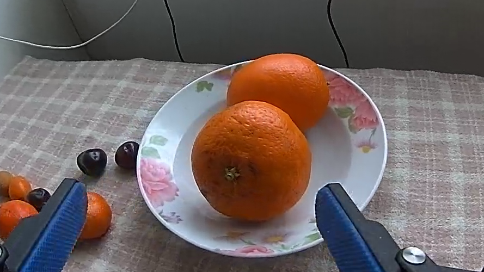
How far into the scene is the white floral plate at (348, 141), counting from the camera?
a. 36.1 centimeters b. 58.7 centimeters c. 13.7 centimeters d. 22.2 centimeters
d
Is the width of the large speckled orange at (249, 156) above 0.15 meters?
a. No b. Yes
a
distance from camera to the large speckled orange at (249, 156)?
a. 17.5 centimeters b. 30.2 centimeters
a
